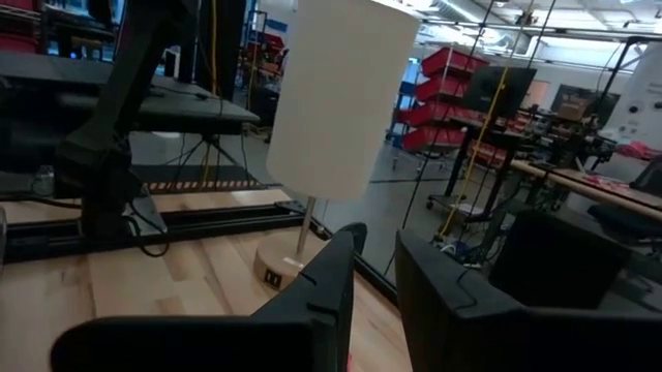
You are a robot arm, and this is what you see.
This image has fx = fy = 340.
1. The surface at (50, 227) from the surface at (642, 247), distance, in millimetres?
3457 mm.
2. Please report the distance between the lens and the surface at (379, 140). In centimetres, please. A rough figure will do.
46 cm.
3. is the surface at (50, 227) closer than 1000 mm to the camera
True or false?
True.
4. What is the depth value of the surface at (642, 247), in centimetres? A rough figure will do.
253 cm.
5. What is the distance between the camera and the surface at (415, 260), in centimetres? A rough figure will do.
8 cm.
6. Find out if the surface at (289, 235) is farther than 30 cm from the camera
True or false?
True.
